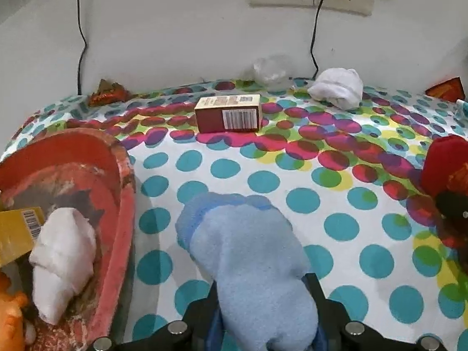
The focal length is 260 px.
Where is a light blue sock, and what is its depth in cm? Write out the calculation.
Location: (236, 236)
Opposite edges: (219, 303), (306, 256)
Size in the image = √((306 − 219)² + (303 − 256)²) = 99 px
Actual size ≈ 3.8 cm
Depth = focal length × actual size ÷ size in the image = 260 × 3.8 ÷ 99 = 10.0 cm
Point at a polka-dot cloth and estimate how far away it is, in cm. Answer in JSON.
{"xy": [342, 174], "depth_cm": 19.7}
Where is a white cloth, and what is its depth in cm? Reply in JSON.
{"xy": [337, 86], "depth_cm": 24.7}
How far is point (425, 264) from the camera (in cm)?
14.1
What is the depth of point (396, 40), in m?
0.28
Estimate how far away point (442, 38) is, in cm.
26.0
